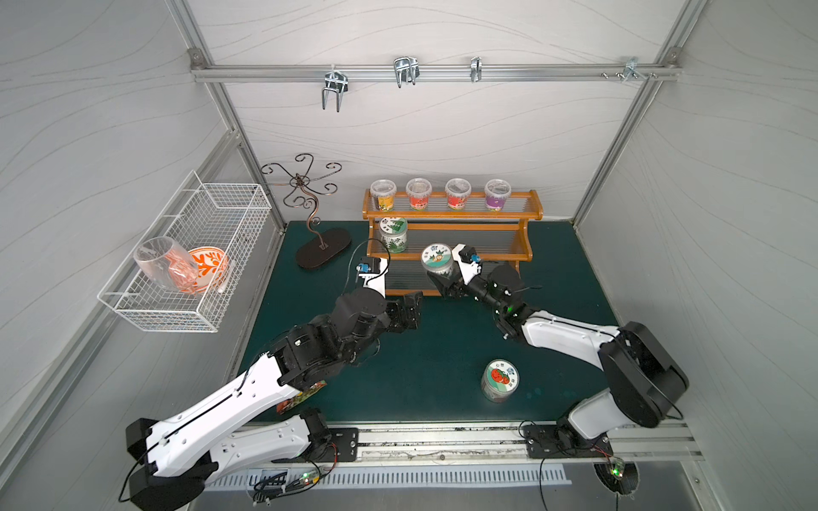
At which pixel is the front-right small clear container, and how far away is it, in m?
(497, 190), 0.842 m
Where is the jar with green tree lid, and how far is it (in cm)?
(393, 229), 89.5 cm
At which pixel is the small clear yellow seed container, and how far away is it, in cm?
(383, 190), 82.8 cm
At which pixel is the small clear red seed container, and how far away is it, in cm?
(419, 190), 83.7 cm
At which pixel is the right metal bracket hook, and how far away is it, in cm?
(630, 66), 78.9 cm
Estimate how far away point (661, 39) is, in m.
0.81
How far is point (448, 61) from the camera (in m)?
0.82
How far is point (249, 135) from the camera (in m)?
0.99
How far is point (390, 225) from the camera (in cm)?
90.9
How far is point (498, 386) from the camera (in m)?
0.76
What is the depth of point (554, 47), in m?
0.82
